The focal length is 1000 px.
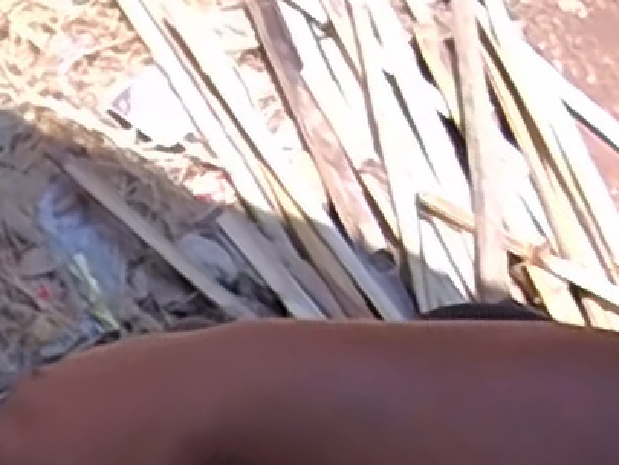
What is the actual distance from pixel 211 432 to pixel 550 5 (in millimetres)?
1014

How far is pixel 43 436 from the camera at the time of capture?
410 millimetres

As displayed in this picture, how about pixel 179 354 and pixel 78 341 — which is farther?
pixel 78 341

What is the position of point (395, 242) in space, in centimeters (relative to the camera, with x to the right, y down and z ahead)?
(8.4, 1.0, 97.1)

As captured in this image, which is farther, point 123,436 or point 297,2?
point 297,2

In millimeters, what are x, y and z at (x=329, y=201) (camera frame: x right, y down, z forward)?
(21, -32, 1007)

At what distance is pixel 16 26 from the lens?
1178mm

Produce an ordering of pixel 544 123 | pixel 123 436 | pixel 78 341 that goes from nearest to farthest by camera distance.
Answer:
pixel 123 436 → pixel 78 341 → pixel 544 123

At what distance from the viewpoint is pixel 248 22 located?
1.148 m

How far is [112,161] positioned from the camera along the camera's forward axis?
1042 mm

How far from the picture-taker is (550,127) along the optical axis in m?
1.102

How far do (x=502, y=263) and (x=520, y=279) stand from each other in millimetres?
27

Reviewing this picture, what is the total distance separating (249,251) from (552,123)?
388mm

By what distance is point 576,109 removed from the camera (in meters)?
1.128

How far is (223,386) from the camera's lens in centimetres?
38.5

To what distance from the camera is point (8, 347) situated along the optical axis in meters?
0.955

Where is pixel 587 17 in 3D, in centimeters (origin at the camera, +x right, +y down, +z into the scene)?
(36.1, -27.9, 125.3)

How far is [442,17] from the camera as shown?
119.3cm

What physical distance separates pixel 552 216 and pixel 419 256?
6.25 inches

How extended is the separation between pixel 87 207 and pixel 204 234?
13.5 cm

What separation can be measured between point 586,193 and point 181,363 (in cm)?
73.2

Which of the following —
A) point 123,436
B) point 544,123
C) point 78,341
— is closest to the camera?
point 123,436
